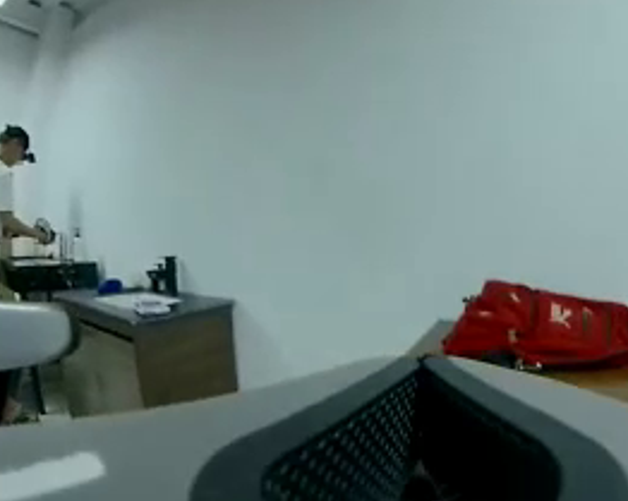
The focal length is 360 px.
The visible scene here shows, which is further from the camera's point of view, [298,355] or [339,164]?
[298,355]

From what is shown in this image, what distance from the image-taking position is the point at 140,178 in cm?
200.8

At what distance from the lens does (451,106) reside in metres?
1.070

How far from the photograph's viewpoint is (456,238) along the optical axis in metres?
1.099

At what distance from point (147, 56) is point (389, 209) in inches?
70.54

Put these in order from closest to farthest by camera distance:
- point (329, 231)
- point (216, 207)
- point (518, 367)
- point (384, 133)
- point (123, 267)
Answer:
1. point (518, 367)
2. point (384, 133)
3. point (329, 231)
4. point (216, 207)
5. point (123, 267)

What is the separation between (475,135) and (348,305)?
0.748m

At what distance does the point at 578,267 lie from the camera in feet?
2.934

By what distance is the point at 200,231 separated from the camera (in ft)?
5.706

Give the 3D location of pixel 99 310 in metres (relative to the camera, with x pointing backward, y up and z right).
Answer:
(-1.418, -0.245, -0.836)

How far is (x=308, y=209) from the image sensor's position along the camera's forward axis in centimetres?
140.1

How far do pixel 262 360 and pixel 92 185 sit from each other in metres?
1.692

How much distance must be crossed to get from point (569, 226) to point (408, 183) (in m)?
0.545

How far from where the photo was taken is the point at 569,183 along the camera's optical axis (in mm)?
888

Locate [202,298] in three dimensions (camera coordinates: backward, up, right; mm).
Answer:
(-1684, -216, -497)

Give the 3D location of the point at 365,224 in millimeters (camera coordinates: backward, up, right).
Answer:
(-1273, 91, 178)

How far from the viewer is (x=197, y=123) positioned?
172.9 centimetres

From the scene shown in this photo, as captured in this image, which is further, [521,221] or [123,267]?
[123,267]

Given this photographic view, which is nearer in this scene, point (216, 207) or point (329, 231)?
point (329, 231)

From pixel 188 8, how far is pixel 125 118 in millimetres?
741

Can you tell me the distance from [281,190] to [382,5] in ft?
2.718

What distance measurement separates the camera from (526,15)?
2.940ft

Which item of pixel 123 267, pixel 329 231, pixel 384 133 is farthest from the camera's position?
pixel 123 267
